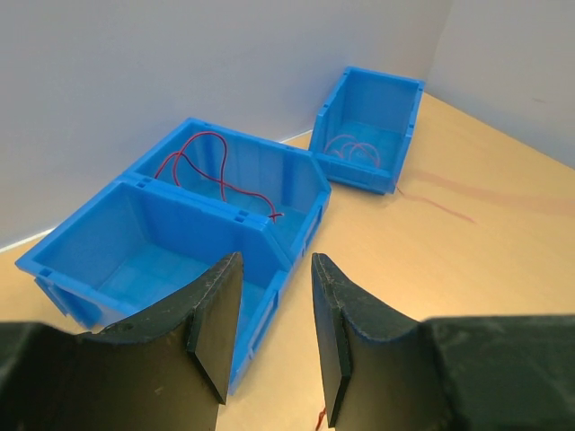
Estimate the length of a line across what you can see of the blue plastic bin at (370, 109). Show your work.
Real span ~ 14.8 cm
Edge pixels: (317, 116), (411, 139)
Apparent span = sqrt((411 - 317)**2 + (139 - 116)**2) = 97 px
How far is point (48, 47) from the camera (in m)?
0.385
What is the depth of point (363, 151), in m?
0.679
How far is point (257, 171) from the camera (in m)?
0.541
